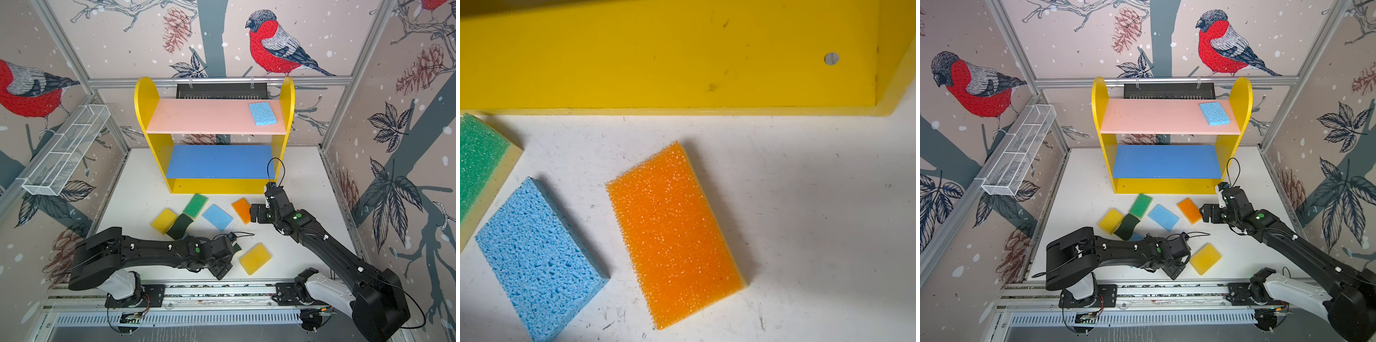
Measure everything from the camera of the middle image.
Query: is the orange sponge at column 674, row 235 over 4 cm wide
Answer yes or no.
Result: yes
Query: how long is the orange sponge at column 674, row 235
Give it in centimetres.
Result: 11.4
